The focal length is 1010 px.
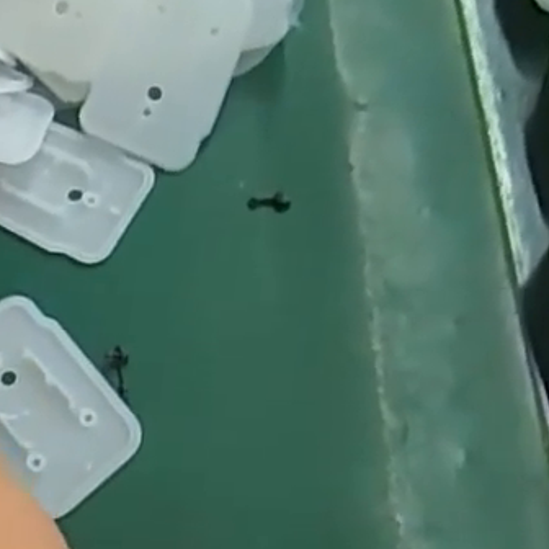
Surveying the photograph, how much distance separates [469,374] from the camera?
12.68 inches

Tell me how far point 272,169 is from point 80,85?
74mm

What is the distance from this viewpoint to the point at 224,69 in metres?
0.358

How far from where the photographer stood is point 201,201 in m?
0.349

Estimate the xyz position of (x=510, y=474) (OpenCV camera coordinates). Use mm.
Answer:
(70, 60, 308)

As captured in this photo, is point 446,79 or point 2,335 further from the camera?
point 446,79

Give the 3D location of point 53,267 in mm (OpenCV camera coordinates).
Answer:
(-75, -3, 337)

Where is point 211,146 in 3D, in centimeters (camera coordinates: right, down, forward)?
(-2.2, -4.5, 35.6)

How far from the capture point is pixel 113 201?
1.134 feet

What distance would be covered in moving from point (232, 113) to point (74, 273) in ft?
0.266

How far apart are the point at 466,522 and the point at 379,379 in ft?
0.162

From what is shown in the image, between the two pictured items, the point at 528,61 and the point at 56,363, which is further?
the point at 528,61

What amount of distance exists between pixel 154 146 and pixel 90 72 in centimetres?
3.4

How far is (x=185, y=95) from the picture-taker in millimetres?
354

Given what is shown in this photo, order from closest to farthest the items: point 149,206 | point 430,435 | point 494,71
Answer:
point 430,435, point 149,206, point 494,71

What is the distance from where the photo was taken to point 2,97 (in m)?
0.351

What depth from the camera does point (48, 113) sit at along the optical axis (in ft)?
1.181

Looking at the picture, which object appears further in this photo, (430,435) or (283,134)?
(283,134)

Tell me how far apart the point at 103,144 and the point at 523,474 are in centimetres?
17.7

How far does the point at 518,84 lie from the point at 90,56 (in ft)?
0.522

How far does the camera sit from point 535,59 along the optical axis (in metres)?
0.388

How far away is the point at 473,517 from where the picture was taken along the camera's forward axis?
0.302 m

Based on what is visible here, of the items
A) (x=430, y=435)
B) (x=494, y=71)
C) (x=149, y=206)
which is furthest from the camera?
(x=494, y=71)
